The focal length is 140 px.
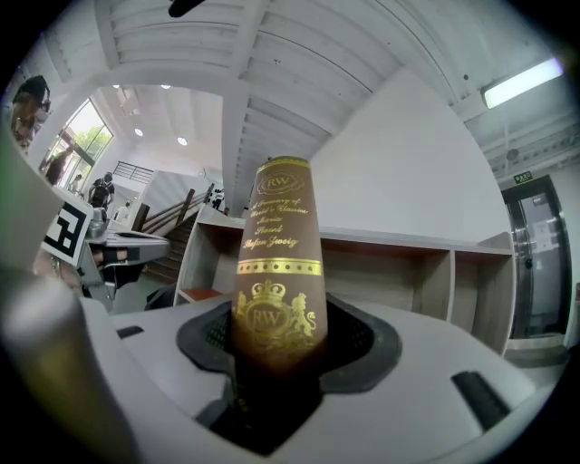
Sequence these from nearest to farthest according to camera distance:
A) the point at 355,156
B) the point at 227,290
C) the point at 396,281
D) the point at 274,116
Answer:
the point at 396,281 < the point at 227,290 < the point at 355,156 < the point at 274,116

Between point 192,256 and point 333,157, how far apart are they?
1478mm

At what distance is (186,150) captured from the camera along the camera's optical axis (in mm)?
4999

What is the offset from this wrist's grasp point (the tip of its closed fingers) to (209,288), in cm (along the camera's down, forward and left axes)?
(16.8, 31.1, 27.2)

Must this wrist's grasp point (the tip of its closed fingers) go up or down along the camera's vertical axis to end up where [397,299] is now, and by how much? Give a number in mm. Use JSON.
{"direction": "down", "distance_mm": 125}

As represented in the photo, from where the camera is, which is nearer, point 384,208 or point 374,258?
point 374,258

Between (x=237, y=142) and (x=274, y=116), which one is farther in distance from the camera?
(x=237, y=142)

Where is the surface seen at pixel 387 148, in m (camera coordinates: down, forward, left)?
(-0.499, 0.693, -0.632)

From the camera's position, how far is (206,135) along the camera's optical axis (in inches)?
170.54

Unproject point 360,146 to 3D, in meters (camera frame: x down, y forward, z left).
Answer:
(-0.651, 0.949, -0.583)

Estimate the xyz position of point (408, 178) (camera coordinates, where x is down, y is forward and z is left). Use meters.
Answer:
(-0.239, 0.542, -0.606)

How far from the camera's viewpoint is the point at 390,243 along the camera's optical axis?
0.218m

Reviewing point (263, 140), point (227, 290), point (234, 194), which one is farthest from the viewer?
point (234, 194)

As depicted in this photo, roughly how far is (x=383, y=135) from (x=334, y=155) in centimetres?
60.0

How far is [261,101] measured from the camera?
1.249 metres

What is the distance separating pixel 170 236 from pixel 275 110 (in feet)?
12.909

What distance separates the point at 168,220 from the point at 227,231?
3776mm

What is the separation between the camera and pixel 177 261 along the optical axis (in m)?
2.720

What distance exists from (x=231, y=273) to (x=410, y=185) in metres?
0.874

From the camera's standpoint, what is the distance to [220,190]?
6.772 meters

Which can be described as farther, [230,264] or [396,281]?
[230,264]

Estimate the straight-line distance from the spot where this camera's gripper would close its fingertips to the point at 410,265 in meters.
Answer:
0.353

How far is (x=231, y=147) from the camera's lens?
1872mm

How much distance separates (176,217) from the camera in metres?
3.233

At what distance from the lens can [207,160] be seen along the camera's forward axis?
18.595 feet

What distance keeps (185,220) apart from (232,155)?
311.2cm

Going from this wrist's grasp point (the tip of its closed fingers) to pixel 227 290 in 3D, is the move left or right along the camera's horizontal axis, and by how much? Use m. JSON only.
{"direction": "left", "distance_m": 0.201}
